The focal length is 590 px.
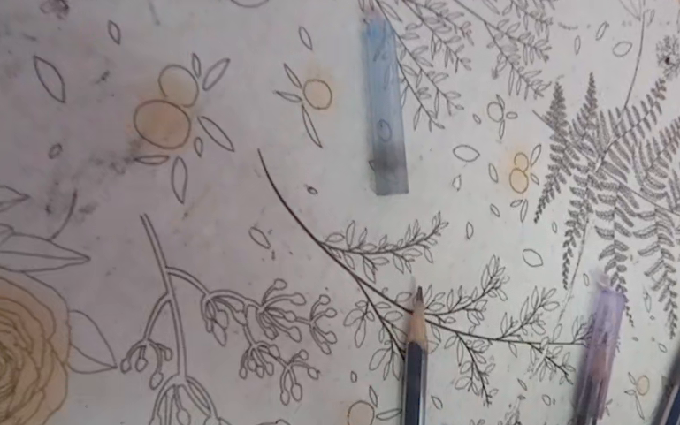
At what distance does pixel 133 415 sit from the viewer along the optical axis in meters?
0.149

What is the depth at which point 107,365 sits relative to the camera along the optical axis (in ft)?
0.482

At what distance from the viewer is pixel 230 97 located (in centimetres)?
16.0

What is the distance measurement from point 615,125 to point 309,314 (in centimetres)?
14.0

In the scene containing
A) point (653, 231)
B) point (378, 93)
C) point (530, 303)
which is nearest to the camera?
point (378, 93)

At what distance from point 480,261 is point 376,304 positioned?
1.58 inches

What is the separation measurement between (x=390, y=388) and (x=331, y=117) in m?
0.077

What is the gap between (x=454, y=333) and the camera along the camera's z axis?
0.186 m

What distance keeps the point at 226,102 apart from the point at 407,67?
5.5 cm

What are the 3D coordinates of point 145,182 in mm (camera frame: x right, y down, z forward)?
(-44, -6, 151)

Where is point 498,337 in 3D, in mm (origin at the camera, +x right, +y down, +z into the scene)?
(54, 40, 193)

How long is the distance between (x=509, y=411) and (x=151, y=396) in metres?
0.114

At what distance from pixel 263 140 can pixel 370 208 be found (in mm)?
35

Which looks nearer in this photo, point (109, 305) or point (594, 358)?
point (109, 305)

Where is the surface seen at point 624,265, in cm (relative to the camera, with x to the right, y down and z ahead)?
(11.4, 2.0, 22.1)

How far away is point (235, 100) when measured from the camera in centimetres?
16.0

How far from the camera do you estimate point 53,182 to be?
0.144m

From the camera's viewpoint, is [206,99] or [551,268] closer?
[206,99]

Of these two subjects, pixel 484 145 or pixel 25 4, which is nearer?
pixel 25 4

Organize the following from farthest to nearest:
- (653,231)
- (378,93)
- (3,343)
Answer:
(653,231), (378,93), (3,343)

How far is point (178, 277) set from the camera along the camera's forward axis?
6.04 inches

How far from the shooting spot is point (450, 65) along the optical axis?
0.187 metres

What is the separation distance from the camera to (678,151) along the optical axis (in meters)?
0.235
